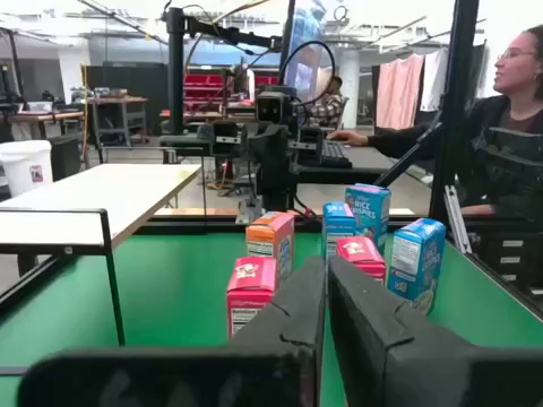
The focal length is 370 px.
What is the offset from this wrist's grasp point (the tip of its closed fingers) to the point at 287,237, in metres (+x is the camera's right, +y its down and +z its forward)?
(0.003, 0.019, 0.309)

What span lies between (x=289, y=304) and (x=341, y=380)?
13.76 inches

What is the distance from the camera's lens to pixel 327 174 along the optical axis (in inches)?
46.46

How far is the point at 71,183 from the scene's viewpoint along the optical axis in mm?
571

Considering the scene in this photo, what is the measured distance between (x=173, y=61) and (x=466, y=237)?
3.242 feet

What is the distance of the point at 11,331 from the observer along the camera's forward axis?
1.514 feet

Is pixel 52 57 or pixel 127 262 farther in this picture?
pixel 52 57

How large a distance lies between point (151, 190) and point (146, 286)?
150 millimetres

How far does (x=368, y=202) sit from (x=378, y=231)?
0.055m

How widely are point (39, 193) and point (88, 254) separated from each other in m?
0.234

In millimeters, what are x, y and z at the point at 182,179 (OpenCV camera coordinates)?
(-145, -40, 612)

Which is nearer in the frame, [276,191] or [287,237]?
[287,237]

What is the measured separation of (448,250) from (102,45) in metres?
4.992

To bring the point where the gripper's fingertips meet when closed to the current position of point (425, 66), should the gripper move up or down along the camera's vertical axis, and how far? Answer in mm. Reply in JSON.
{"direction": "up", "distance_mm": 1308}

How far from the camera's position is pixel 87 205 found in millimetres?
470

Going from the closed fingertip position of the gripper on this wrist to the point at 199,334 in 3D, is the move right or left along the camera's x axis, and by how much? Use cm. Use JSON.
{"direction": "left", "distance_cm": 10.5}

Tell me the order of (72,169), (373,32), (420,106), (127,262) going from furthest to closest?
1. (373,32)
2. (72,169)
3. (420,106)
4. (127,262)

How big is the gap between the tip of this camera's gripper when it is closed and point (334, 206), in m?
0.443

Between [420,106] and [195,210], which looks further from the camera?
[420,106]

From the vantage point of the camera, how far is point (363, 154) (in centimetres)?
140.7

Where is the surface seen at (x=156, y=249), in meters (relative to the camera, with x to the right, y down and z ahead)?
(-0.214, 0.086, 0.700)

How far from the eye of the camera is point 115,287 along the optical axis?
361 mm

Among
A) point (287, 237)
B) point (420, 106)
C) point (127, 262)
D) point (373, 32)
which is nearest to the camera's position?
point (287, 237)

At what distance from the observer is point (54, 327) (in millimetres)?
471

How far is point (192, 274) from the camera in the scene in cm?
60.3

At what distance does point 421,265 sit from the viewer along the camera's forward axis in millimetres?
431

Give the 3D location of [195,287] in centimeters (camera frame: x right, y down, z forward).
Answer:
(-11.5, 12.8, 56.3)
